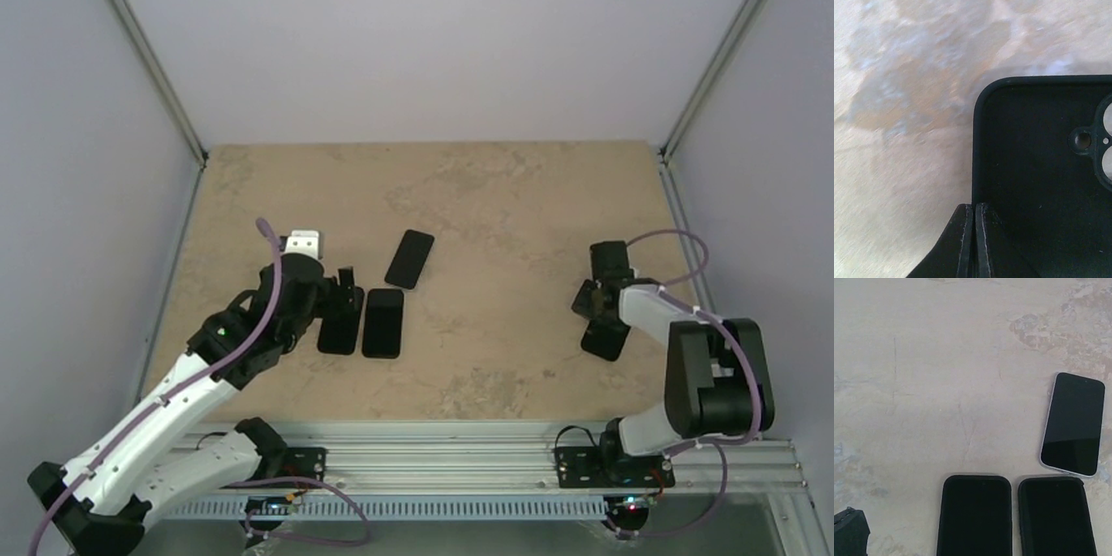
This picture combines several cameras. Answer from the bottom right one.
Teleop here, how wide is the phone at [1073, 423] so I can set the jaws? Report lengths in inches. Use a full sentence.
The breadth of the phone at [1073, 423] is about 2.7 inches.

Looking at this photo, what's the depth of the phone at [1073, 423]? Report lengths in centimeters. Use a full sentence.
The camera is separated from the phone at [1073, 423] by 39.0 centimeters.

